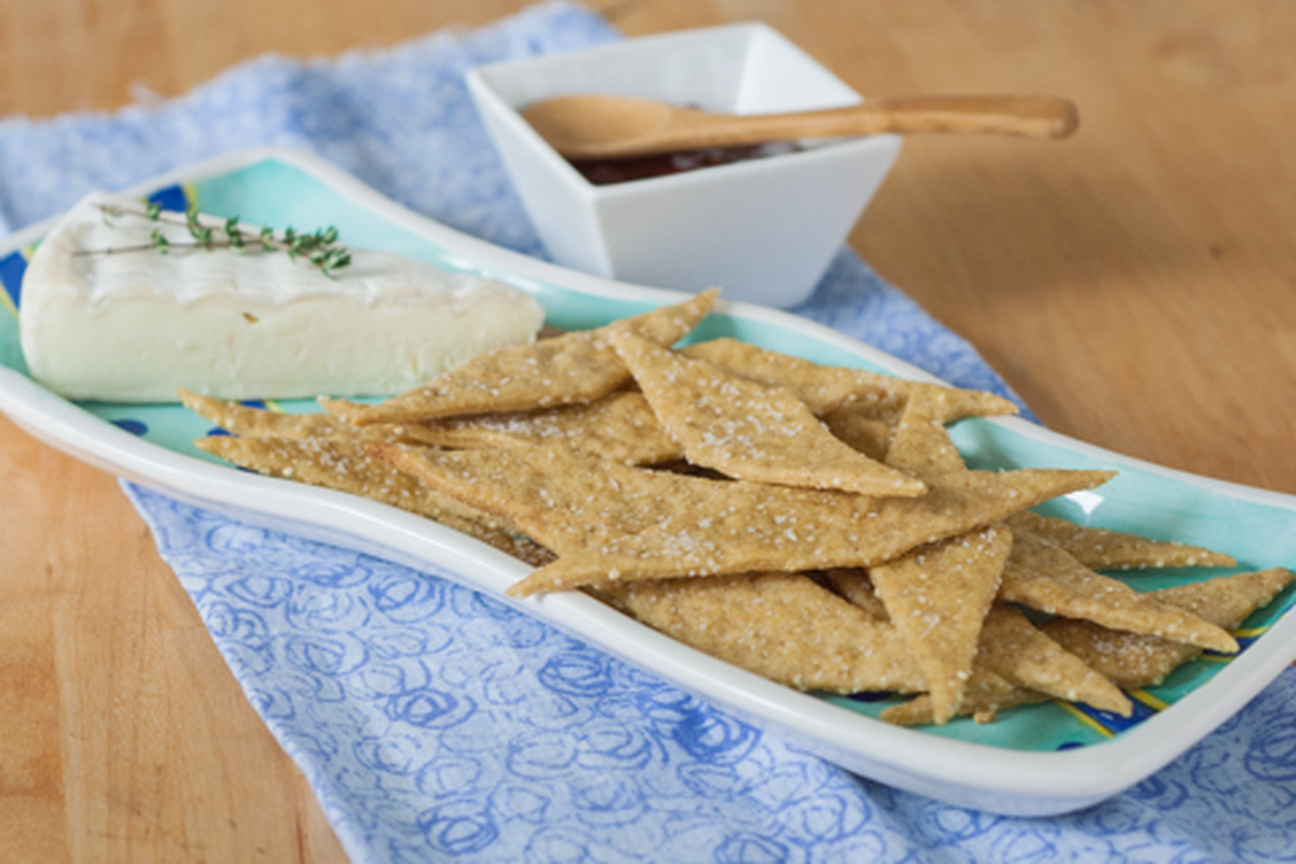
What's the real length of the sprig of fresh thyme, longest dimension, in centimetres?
around 5.3 cm
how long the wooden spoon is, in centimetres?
around 12.3 cm
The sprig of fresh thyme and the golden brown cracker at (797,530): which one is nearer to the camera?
the golden brown cracker
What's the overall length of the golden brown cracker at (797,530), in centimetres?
around 10.4 cm
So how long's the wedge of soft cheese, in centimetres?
around 10.7 cm
